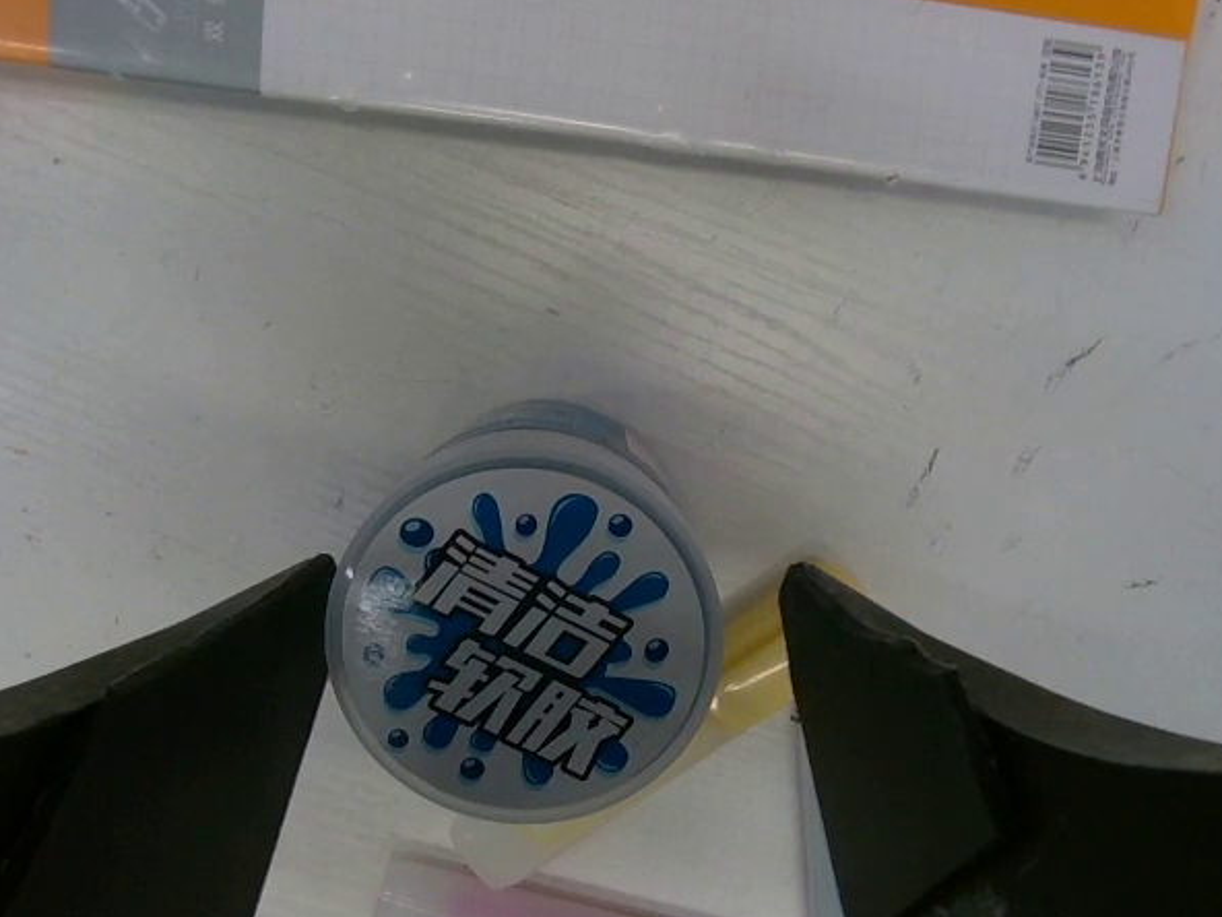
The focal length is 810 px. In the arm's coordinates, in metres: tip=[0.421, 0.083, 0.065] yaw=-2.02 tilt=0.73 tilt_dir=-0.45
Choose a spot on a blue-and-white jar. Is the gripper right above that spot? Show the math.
Blue-and-white jar: at (527, 668)
Going straight down, the gripper lands at: (558, 581)
Offset right in the image ≈ -0.004 m
Offset up in the image ≈ -0.008 m
Image right, in the arm's axes = (cos(yaw), sin(yaw)) = (cos(-2.02), sin(-2.02)) = (-0.434, -0.901)
Image up, in the arm's axes = (-sin(yaw), cos(yaw)) = (0.901, -0.434)
Move = offset right × image right + offset up × image up = -0.004 × (-0.434, -0.901) + (-0.008) × (0.901, -0.434) = (-0.005, 0.007) m
New position = tip + move = (0.421, 0.083) + (-0.005, 0.007) = (0.416, 0.090) m
Length of the move = √((-0.005)² + 0.007²) = 0.009 m
Lined up (within 0.02 m)? 0.009 < 0.02, so yes
